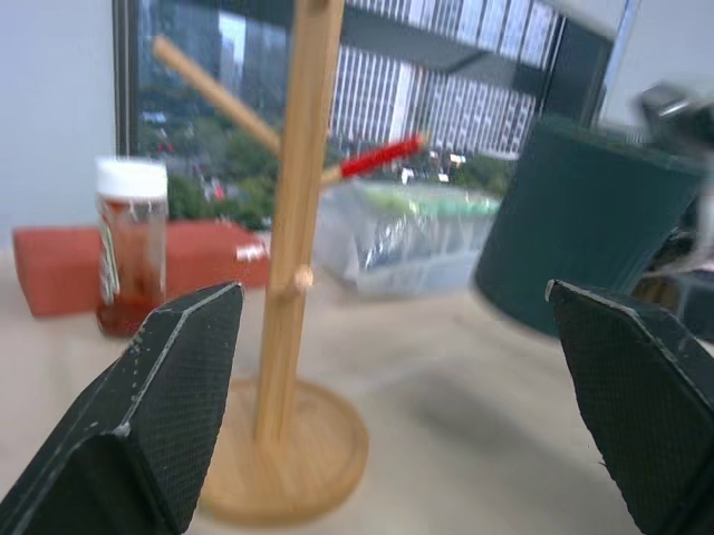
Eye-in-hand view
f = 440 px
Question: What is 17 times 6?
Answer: 17 times 6 is 102.

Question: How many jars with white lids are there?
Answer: Just one.

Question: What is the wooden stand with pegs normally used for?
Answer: It is normally used for hanging mugs or cups.

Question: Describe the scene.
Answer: A wooden stand with pegs is on a pale tabletop, with black gripper fingers at the left and right edges. A dark green cup-like object is tilted on the right, and a jar with a white lid, a red box and a clear plastic container are further back. Through the window behind, there are trees and tall buildings.

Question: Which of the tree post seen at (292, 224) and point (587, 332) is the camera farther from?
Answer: Seen from the camera, of the tree post seen at (292, 224) and point (587, 332) the further one is the tree post seen at (292, 224).

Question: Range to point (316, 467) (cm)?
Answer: The distance from the camera to point (316, 467) is 25.9 cm.

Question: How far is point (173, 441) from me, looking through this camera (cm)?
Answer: Point (173, 441) sits 6.5 cm from the camera.

